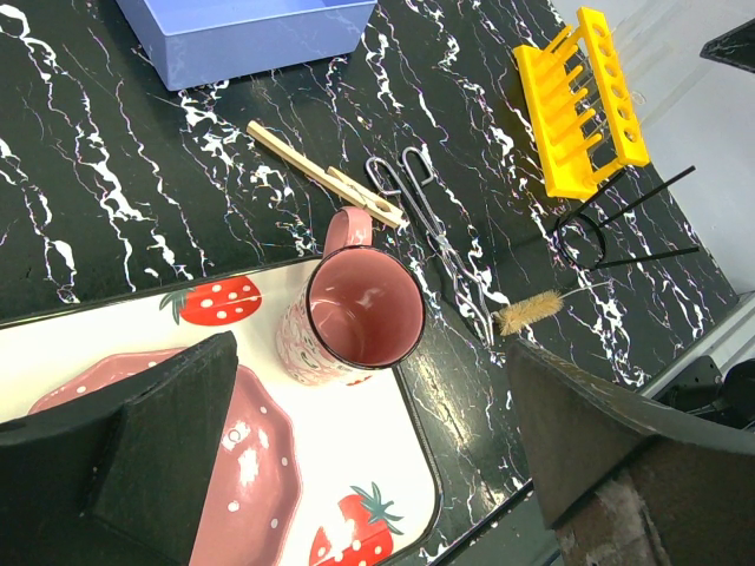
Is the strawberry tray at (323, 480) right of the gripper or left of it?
Left.
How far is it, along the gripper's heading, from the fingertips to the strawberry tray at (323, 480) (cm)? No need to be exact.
4 cm.
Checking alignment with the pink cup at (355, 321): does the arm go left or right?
Left.
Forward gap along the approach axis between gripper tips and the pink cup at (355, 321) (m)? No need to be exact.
0.16 m.
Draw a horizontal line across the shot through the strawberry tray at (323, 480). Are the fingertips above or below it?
Above.
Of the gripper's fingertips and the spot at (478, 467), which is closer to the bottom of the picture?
The spot at (478, 467).
